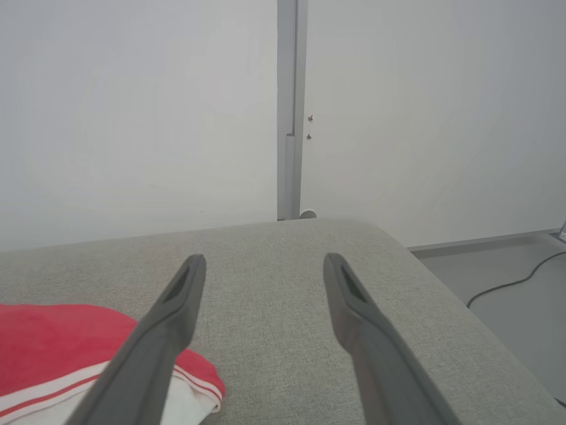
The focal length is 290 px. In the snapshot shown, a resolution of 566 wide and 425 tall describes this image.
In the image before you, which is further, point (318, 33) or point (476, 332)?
point (318, 33)

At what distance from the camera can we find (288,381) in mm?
237

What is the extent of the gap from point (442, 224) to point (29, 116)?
1.01 metres

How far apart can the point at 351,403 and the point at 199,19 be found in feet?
1.79

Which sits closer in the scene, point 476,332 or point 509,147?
point 476,332

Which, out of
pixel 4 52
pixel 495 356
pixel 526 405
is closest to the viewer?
pixel 526 405

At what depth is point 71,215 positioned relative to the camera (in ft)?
1.74

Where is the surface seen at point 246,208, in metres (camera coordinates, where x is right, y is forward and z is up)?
(-0.083, 0.639, 0.010)

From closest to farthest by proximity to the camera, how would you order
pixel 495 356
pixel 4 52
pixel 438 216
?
pixel 495 356 < pixel 4 52 < pixel 438 216

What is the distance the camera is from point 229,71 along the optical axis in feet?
1.64

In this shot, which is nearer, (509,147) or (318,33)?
(318,33)

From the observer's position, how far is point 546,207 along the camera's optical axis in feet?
3.21

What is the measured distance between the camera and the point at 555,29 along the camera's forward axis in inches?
26.48

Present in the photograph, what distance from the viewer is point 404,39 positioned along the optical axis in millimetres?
590

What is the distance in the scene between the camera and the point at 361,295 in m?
0.09

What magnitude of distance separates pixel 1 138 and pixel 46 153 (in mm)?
71

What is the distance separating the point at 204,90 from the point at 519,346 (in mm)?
984

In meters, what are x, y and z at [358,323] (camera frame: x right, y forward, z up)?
(0.020, 0.080, -0.030)

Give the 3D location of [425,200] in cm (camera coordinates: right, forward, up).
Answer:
(38.4, 81.8, 3.3)

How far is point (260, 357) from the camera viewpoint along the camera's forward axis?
253 millimetres

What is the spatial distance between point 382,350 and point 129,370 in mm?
59

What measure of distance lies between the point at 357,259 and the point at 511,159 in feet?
2.32

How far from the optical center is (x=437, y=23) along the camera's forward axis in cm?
59.2
